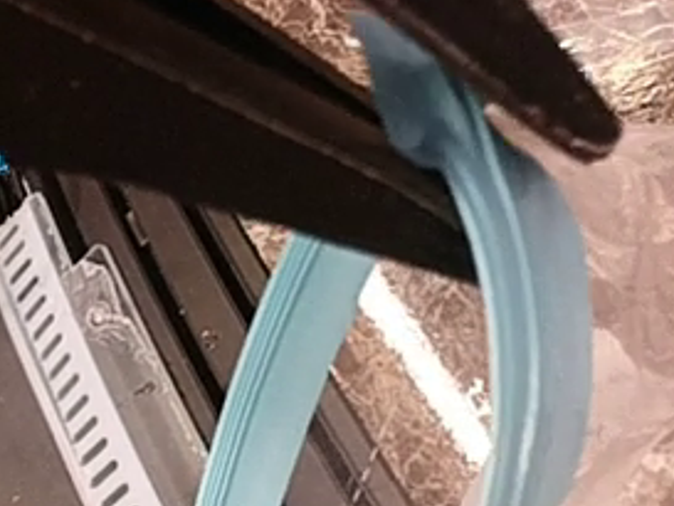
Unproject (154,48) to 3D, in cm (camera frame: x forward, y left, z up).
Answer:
(5.0, 1.1, 1.2)

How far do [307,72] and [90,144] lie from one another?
1.06 inches

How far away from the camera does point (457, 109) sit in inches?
2.65

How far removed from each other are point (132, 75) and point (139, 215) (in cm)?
31.3

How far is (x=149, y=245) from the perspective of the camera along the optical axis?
0.35 meters

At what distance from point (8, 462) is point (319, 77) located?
34.6 centimetres

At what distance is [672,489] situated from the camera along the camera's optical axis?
224mm

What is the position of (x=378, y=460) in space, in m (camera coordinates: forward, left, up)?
(0.277, -0.014, -0.069)

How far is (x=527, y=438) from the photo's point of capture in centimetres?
7.4

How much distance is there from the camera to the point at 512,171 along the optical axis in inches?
2.74

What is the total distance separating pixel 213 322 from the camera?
1.053ft

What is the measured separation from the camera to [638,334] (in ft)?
0.78

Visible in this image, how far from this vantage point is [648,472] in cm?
22.8

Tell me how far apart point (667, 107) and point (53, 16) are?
24.1 centimetres

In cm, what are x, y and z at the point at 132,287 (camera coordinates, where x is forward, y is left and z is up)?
(34.4, 8.5, -1.4)

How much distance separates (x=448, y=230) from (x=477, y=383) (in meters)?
0.21

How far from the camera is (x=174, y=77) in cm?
4.8

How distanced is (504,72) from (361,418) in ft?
0.78
